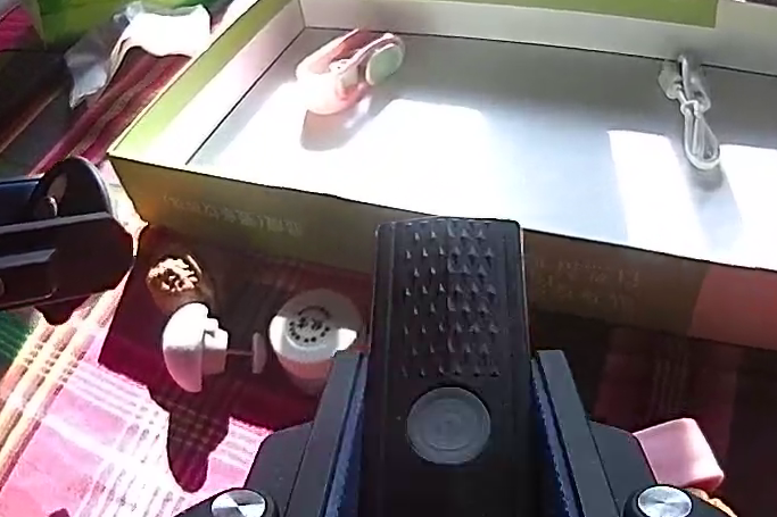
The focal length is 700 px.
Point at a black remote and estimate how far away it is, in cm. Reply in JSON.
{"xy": [448, 503], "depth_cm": 9.7}
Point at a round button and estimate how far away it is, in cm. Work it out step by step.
Position in the image: (448, 420)
Edges: (406, 426), (490, 426)
Span in pixels = 490 - 406 = 84 px
True span ~ 1.3 cm
Distance from the camera = focal length * true span / span in pixels = 700 * 1.3 / 84 = 10.8 cm
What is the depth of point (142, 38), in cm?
32.9
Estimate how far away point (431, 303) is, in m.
0.12
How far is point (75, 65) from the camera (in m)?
0.35
